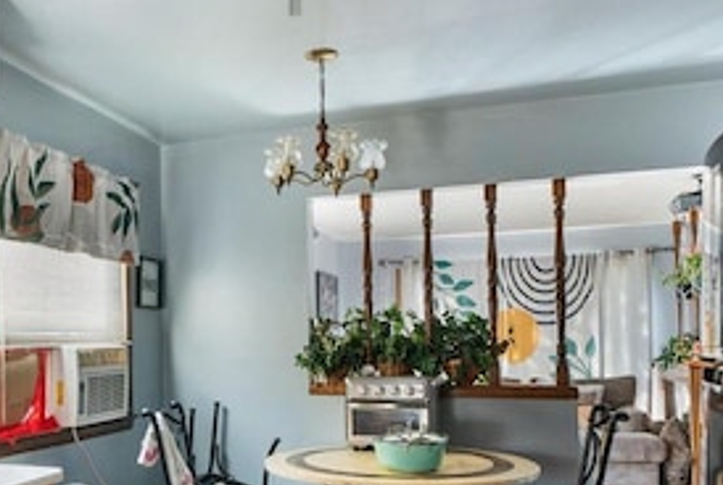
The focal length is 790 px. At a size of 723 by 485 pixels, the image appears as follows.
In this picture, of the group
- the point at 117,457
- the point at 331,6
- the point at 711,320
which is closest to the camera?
the point at 711,320

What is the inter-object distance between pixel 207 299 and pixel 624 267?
602 centimetres

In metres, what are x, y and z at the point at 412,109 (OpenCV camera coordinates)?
(0.22, -0.65, 4.24)

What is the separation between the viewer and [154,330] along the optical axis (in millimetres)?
4300

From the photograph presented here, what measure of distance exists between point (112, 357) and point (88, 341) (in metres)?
0.21

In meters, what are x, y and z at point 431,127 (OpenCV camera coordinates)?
(0.32, -0.57, 4.30)

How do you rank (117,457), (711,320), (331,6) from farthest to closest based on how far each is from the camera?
1. (117,457)
2. (331,6)
3. (711,320)

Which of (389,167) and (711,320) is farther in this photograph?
(389,167)

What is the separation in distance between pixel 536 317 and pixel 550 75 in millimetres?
5739

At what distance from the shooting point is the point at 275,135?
174 inches

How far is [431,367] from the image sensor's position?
3957 mm

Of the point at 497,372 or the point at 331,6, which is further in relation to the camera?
the point at 497,372

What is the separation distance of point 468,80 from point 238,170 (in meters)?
1.33

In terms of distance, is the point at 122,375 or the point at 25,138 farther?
the point at 122,375

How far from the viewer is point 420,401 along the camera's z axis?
3.87m

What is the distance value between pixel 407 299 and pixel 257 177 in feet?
16.4

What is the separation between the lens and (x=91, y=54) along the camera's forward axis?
3.13m

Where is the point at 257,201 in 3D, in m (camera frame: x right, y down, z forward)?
(-0.59, -0.22, 4.40)

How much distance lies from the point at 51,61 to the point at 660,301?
7.36 meters

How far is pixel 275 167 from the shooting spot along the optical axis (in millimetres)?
3331

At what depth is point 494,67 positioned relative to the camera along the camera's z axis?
3667 millimetres

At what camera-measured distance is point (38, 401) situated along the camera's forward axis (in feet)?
10.5

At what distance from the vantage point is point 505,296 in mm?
9267
